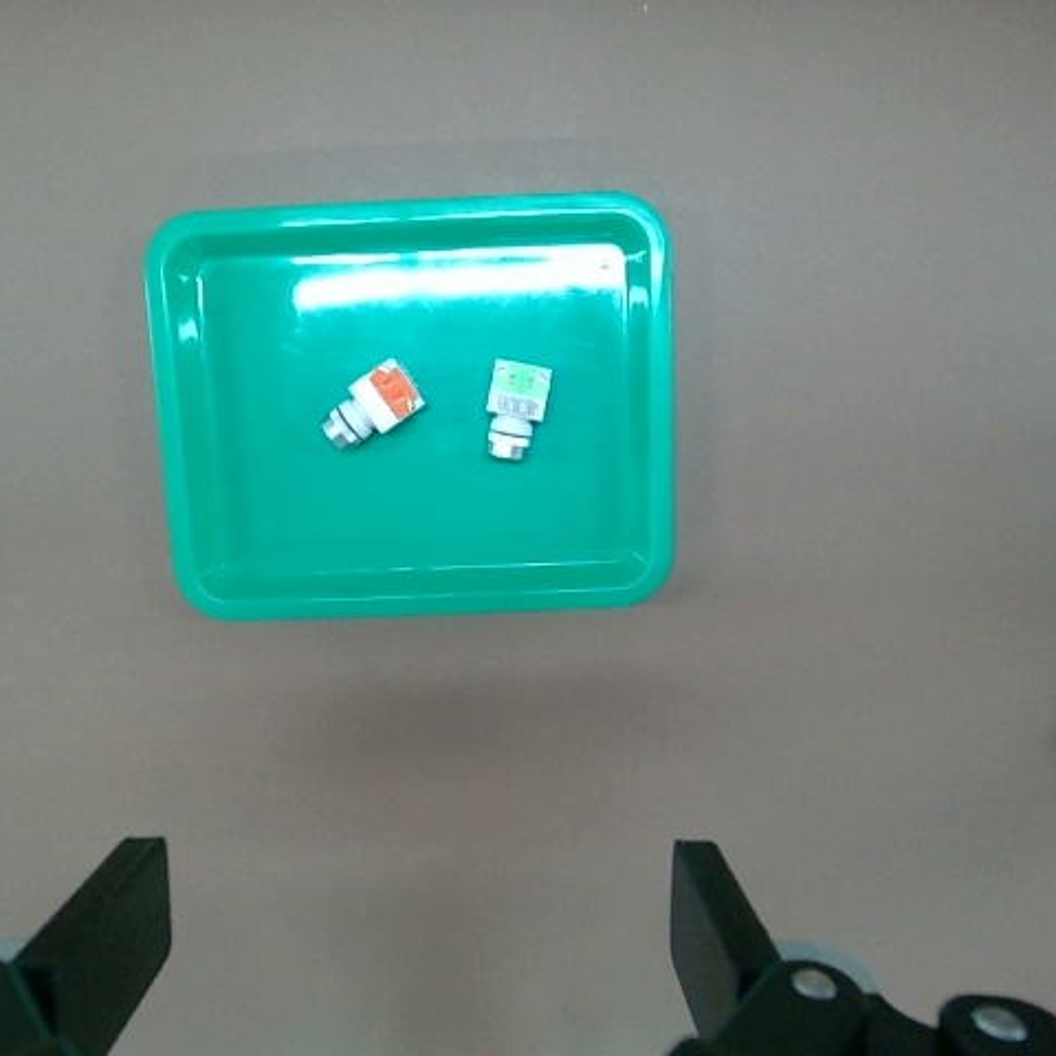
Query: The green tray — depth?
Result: 58.5 centimetres, roughly.
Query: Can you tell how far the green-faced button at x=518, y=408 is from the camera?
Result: That's 54.3 centimetres.
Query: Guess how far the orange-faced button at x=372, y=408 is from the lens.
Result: 54.3 centimetres or so.
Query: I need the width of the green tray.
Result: Around 33.0 centimetres, I'd say.
